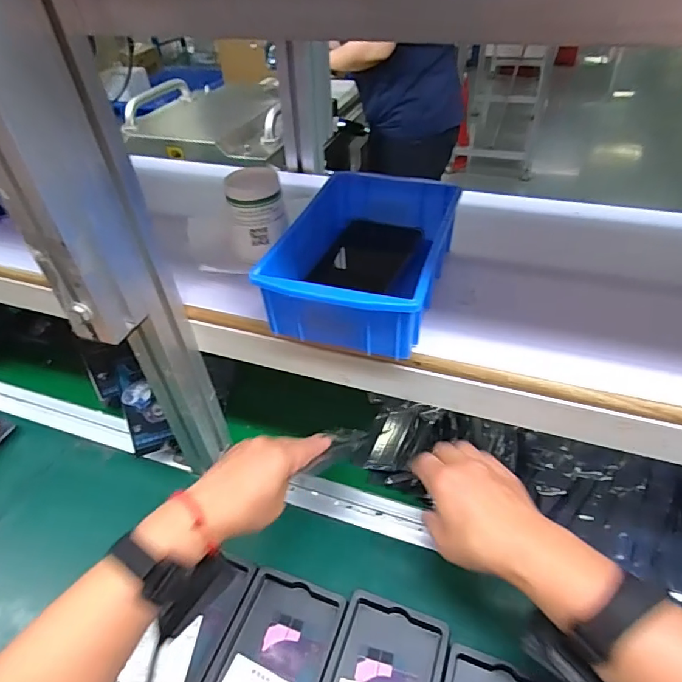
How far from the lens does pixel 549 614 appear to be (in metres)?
0.32

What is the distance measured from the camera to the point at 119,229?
0.35m

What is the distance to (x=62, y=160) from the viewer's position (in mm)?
296

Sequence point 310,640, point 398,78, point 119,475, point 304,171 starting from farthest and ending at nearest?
point 398,78 > point 304,171 > point 119,475 > point 310,640

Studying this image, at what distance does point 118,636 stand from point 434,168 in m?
1.40

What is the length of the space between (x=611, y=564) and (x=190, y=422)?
0.38 metres

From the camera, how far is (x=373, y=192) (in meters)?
0.48

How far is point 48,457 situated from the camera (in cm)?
59.4

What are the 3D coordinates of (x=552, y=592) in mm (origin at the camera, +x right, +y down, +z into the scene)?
(139, 166, 315)

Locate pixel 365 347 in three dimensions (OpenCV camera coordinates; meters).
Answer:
(0.019, 0.005, 0.373)

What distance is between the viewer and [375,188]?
0.47 meters

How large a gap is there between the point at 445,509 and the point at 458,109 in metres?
1.31

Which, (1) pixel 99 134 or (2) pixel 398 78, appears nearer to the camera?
(1) pixel 99 134

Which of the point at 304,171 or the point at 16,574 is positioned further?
the point at 304,171

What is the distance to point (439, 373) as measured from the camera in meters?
0.38

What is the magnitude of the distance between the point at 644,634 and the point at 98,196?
1.458 ft

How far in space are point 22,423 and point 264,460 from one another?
41.9 cm

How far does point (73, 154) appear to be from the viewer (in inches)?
11.93

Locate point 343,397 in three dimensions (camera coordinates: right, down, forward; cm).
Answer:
(0.5, 10.3, 87.9)

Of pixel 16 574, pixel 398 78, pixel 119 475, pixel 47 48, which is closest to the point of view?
pixel 47 48

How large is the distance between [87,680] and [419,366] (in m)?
0.31

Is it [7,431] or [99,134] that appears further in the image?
[7,431]

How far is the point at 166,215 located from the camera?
19.27 inches
